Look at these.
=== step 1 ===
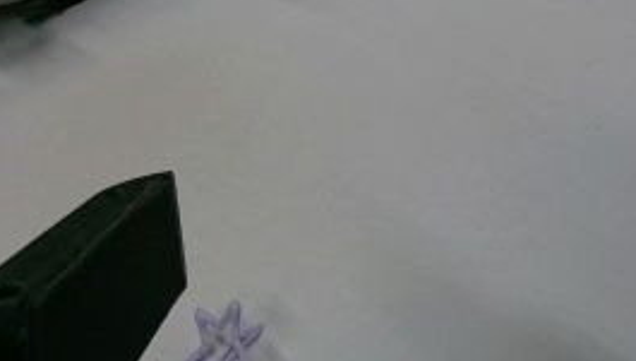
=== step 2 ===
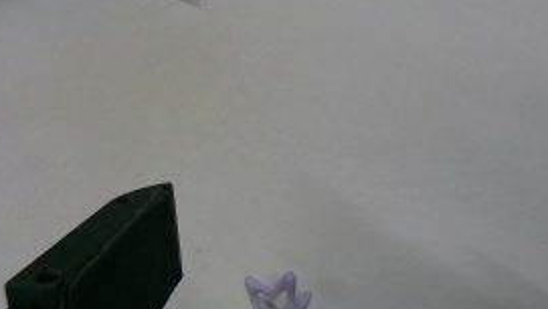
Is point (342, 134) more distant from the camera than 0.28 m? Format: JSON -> {"answer": false}
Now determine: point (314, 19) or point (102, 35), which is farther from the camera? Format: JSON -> {"answer": "point (102, 35)"}
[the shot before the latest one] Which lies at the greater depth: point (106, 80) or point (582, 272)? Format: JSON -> {"answer": "point (106, 80)"}
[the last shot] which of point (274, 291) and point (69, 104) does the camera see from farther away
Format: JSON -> {"answer": "point (69, 104)"}
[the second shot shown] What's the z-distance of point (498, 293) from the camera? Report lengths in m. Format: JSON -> {"answer_m": 0.115}
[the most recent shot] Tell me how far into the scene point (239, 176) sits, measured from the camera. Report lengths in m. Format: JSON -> {"answer_m": 0.175}
